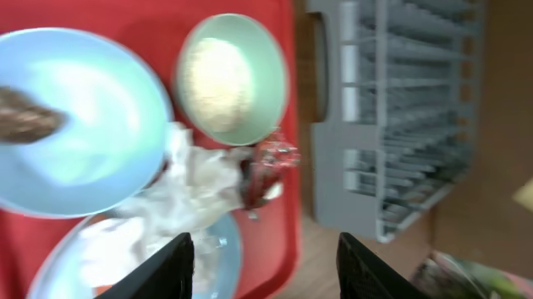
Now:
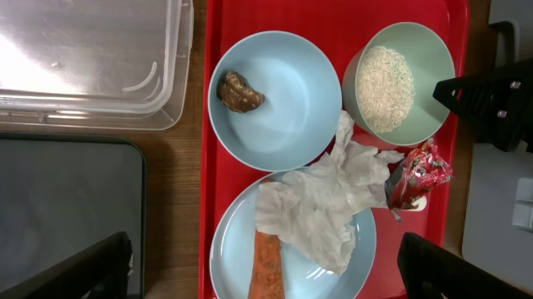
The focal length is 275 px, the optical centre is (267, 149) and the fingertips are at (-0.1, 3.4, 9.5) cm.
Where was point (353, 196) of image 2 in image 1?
[205, 208]
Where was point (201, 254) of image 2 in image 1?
out of view
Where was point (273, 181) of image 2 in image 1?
[103, 217]
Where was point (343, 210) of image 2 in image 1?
[196, 229]
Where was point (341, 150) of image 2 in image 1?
[180, 165]
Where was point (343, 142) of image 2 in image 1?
[182, 156]
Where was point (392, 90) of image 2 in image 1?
[231, 85]
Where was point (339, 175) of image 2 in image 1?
[185, 192]
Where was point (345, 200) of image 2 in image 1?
[197, 215]
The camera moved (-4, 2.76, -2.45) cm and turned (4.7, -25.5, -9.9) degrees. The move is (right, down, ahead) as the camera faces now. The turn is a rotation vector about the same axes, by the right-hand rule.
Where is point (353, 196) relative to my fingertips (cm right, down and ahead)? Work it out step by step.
Same point in image 1: (205, 208)
Lens distortion: small
Corrected for the turn = (205, 208) rotated by (-4.7, 25.5, 9.9) degrees = (317, 231)
Parallax in x = 317 - 353 = -36 px
Pixels from centre = 317 - 267 = 50 px
Depth = (focal length × move right - pixels from centre × move ahead) / parallax = (275 × (-4) - 50 × (-2.45)) / (-36) = (-1100 - (-122.5)) / (-36) = -977.5 / (-36) = 27.2 cm
Right of the camera = (x - centre x) × depth / focal length = (353 - 267) × 27.2 / 275 = 8.5 cm
Down from the camera = (y - centre y) × depth / focal length = (196 - 149) × 27.2 / 275 = 4.6 cm
From the fingertips = (right, down, depth) - fingertips = (8.5, 4.6, 27.2) - (-0.1, 3.4, 9.5) = (8.6, 1.2, 17.7) cm
Is that point where the fingertips would close? no
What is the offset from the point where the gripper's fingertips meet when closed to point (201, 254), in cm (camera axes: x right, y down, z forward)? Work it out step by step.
Same point in image 1: out of view, so can't triangulate
Depth ≈ 26.7 cm
Right of the camera = (x - centre x) × depth / focal length = (201 - 267) × 26.7 / 275 = -6.4 cm
Down from the camera = (y - centre y) × depth / focal length = (254 - 149) × 26.7 / 275 = 10.2 cm
From the fingertips = (right, down, depth) - fingertips = (-6.4, 10.2, 26.7) - (-0.1, 3.4, 9.5) = (-6.3, 6.8, 17.2) cm
Is that point where the fingertips would close? no
